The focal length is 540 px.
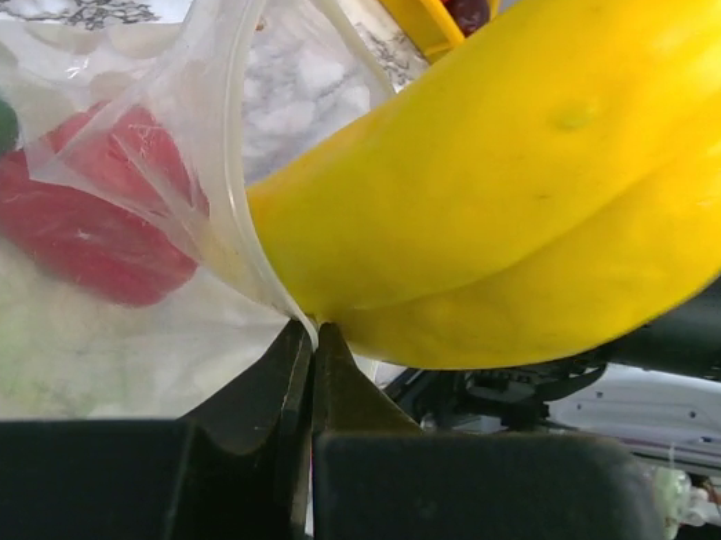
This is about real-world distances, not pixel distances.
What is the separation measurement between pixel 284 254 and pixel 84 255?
21.7 centimetres

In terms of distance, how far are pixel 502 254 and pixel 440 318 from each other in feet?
0.078

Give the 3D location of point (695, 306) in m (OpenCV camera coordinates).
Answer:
(0.143, 0.016, 0.235)

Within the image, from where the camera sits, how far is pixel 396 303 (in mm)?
117

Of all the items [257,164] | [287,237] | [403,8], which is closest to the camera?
[287,237]

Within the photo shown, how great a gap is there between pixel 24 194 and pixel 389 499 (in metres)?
0.311

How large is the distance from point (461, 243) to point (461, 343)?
0.098 feet

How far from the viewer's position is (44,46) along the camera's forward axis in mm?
313

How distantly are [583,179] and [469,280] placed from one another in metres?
0.028

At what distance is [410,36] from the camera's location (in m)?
0.624

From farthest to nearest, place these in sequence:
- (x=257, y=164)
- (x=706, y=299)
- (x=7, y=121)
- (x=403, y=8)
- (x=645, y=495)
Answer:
(x=403, y=8) > (x=257, y=164) > (x=7, y=121) > (x=706, y=299) > (x=645, y=495)

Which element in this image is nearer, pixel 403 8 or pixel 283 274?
pixel 283 274

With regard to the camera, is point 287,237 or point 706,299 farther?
point 706,299

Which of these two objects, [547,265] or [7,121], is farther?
[7,121]

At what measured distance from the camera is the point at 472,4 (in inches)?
24.19

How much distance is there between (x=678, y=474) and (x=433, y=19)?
868mm

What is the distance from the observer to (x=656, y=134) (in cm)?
8.9

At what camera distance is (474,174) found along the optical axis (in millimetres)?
94

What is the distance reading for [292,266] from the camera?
0.123 m

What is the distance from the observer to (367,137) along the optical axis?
0.108 metres

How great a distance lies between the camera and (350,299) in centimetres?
12.1

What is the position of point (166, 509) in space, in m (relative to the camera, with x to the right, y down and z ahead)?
(-0.012, 0.015, 0.033)

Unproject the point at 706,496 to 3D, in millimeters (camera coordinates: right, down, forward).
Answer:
(601, 394, 960)
